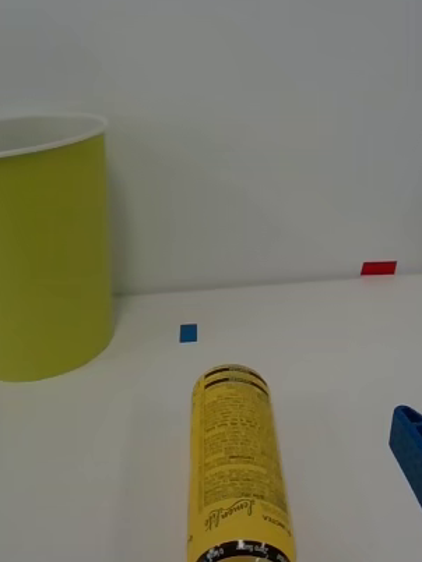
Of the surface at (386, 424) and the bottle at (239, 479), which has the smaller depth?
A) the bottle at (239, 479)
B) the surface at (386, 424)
A

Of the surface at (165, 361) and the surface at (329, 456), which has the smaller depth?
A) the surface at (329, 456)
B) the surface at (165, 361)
A

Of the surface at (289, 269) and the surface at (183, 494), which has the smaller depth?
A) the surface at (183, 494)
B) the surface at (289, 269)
A

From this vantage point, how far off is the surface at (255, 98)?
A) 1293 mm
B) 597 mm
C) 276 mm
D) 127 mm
B

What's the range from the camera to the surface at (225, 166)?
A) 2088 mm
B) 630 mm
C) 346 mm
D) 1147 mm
B

